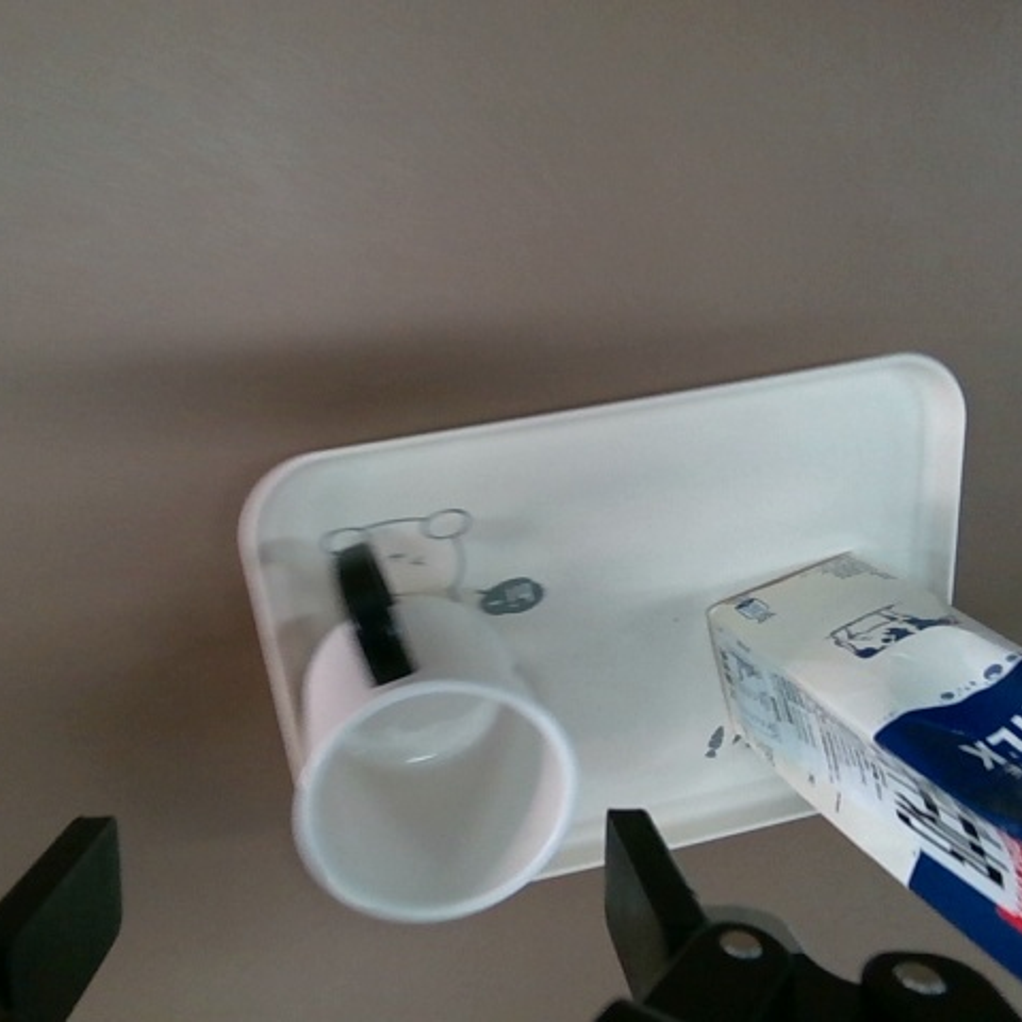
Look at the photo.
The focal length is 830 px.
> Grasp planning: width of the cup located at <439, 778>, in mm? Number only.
90
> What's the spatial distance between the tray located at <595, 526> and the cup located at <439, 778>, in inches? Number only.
5.2
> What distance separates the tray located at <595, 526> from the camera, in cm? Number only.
34.7
